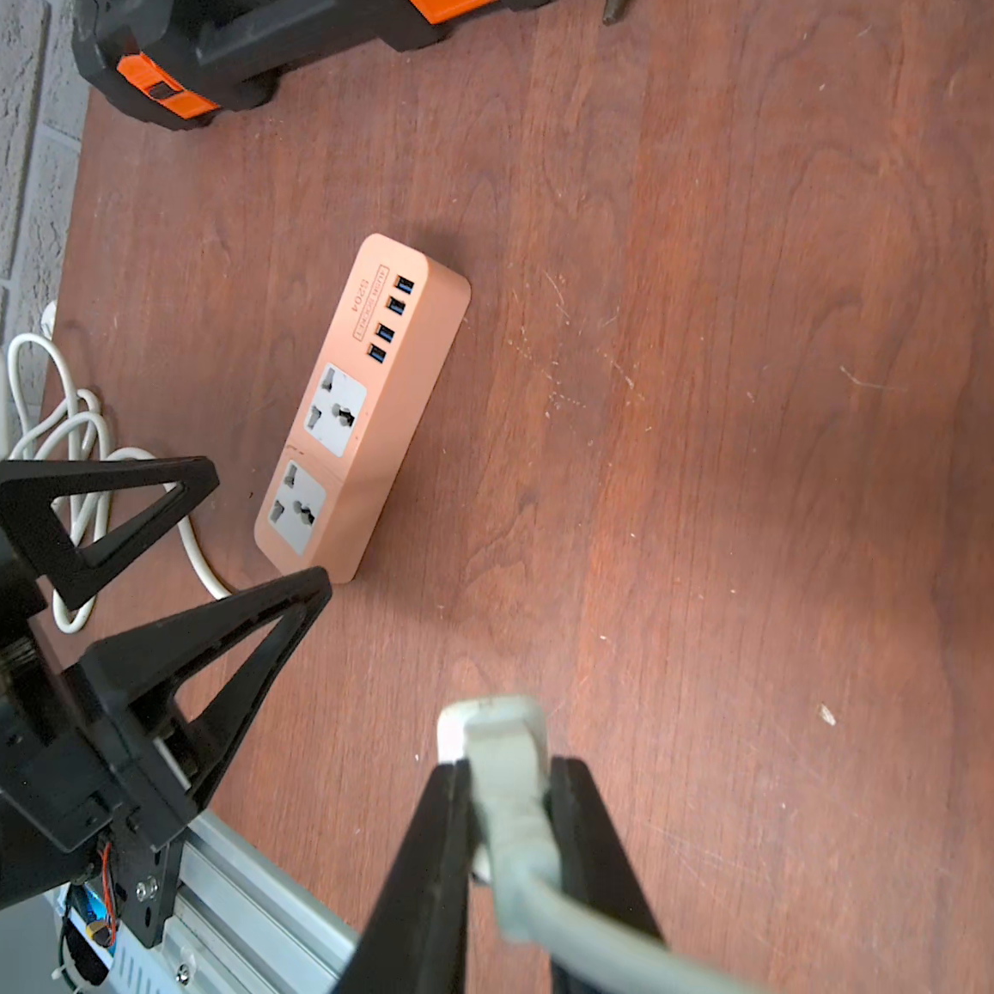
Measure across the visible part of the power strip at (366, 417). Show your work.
Real size: about 5.6 cm
Edges: (306, 392), (411, 436)
Apparent size = sqrt((411 - 306)^2 + (436 - 392)^2) = 114 px
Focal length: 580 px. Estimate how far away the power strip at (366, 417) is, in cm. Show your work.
Distance from the camera = focal length * real size / apparent size = 580 * 5.6 / 114 = 28.5 cm
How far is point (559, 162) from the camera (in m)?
0.259
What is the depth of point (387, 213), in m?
0.316
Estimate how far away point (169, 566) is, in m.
0.394
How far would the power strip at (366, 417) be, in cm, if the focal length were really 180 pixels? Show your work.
Distance from the camera = focal length * real size / apparent size = 180 * 5.6 / 114 = 8.8 cm
